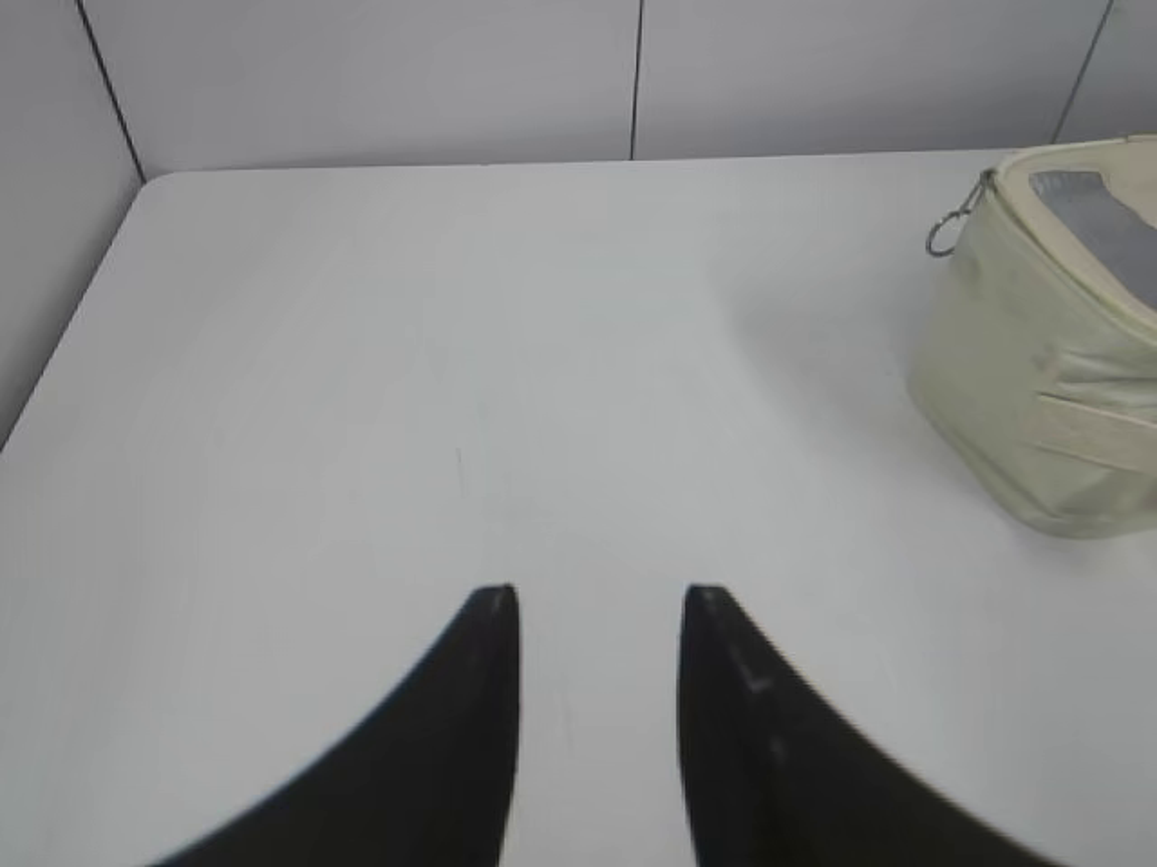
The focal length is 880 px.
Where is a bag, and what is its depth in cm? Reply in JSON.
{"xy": [1034, 369], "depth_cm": 41.4}
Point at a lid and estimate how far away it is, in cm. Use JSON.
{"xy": [1081, 199], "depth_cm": 41.9}
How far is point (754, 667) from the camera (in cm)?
9.3
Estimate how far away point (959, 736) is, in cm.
38.2
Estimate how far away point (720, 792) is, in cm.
9.2
